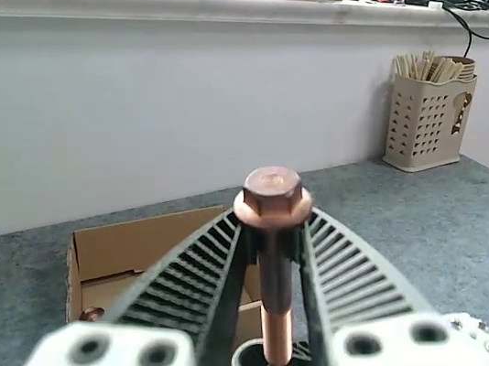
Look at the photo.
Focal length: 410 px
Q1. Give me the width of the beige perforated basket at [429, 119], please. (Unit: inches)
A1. Approx. 5.6 inches.

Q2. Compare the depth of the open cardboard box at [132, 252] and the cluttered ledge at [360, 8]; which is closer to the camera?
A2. The open cardboard box.

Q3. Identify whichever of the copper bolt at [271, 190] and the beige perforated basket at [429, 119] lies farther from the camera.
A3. The beige perforated basket.

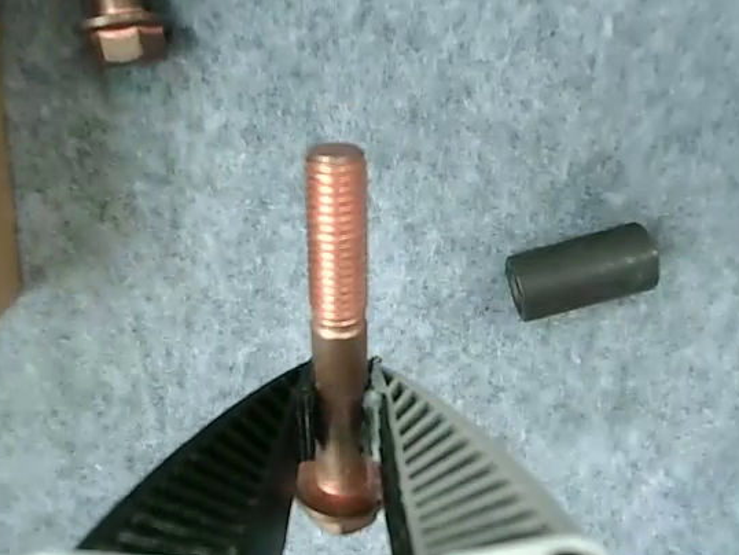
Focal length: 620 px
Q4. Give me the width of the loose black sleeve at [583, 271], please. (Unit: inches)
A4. Approx. 0.7 inches.

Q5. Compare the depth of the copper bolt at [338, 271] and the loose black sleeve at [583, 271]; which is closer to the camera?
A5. The copper bolt.

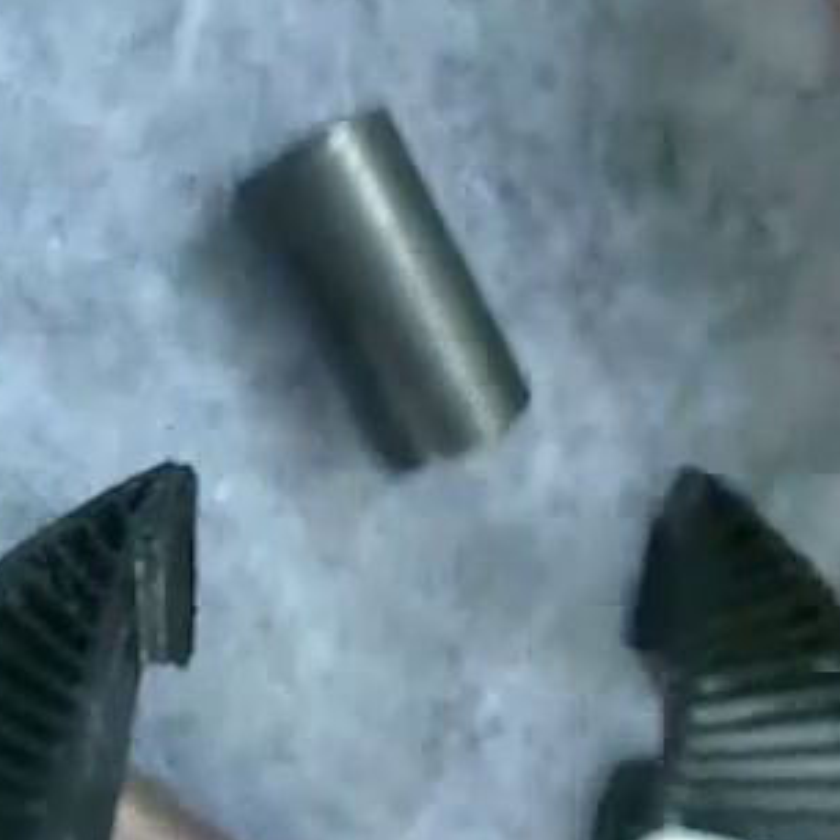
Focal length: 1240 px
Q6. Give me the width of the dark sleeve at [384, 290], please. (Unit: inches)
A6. Approx. 0.7 inches.

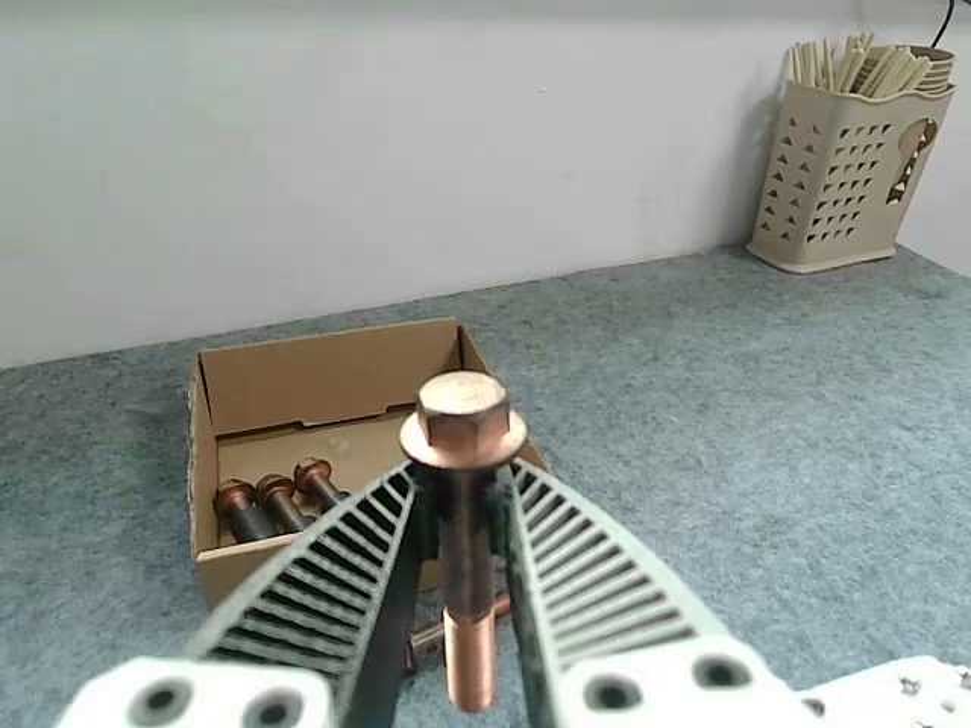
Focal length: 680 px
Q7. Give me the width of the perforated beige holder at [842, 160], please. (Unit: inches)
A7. Approx. 5.7 inches.

